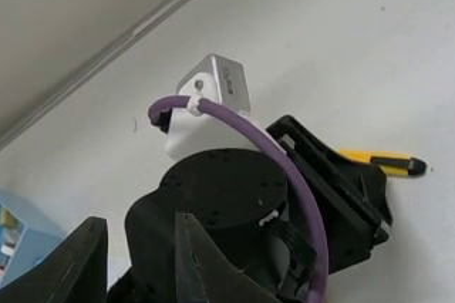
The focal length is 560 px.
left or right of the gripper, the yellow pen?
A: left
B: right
B
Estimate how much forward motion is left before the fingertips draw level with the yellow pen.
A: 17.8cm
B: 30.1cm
A
